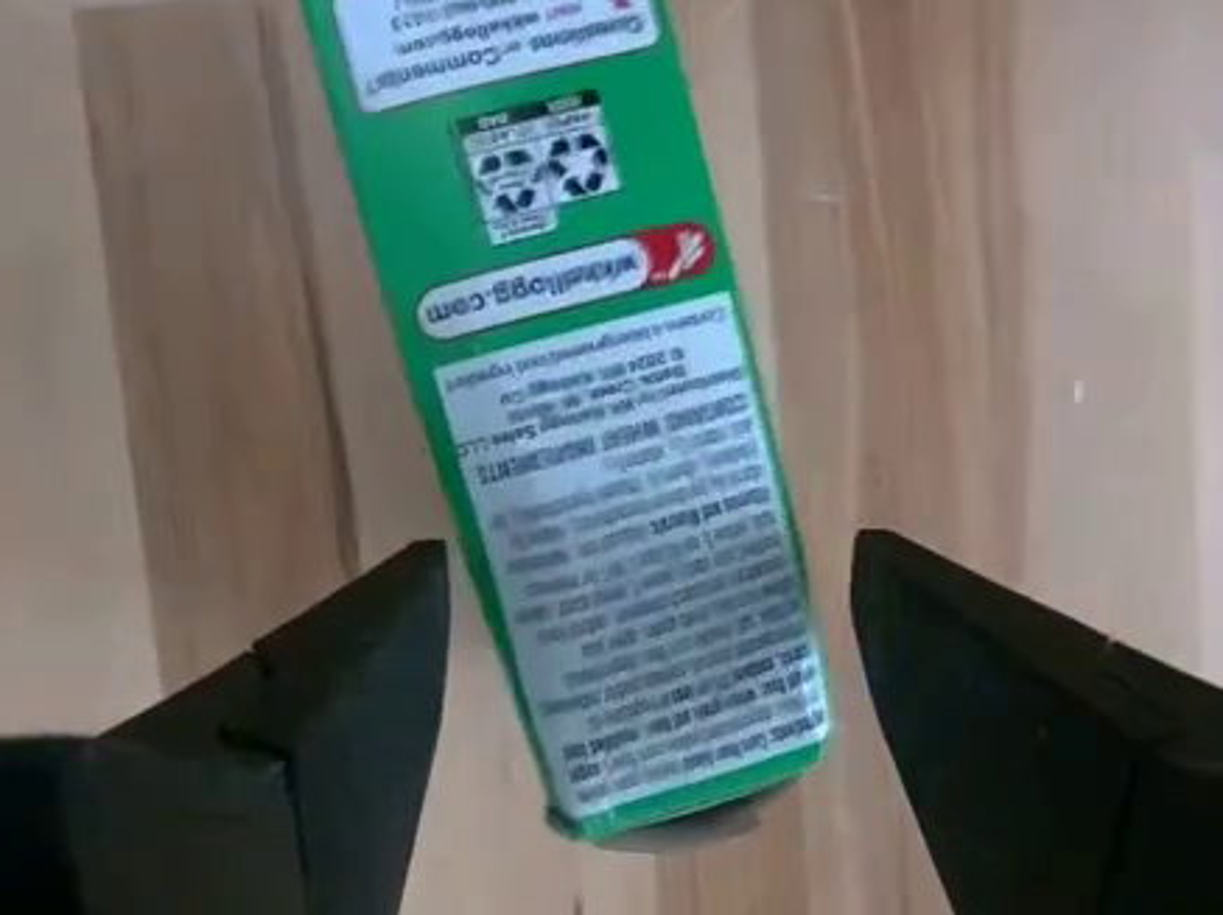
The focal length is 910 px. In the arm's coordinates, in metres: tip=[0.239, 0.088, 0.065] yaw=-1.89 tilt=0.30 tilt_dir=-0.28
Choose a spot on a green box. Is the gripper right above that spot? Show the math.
Green box: at (493, 40)
Going straight down, the gripper lands at: (664, 567)
Error right in the picture: about -0.020 m
Error up in the picture: about 0.060 m
Picture right, in the arm's axes = (cos(yaw), sin(yaw)) = (cos(-1.89), sin(-1.89)) = (-0.314, -0.949)
Picture up, in the arm's axes = (-sin(yaw), cos(yaw)) = (0.949, -0.314)
Move = error right * picture right + error up * picture up = -0.020 * (-0.314, -0.949) + 0.060 * (0.949, -0.314) = (0.063, 0.000) m
Goal = tip + move = (0.239, 0.088) + (0.063, 0.000) = (0.302, 0.088) m
Length of the move = sqrt(0.063^2 + 0.000^2) = 0.063 m
Lined up (within 0.02 m)? 0.063 >= 0.02, so no
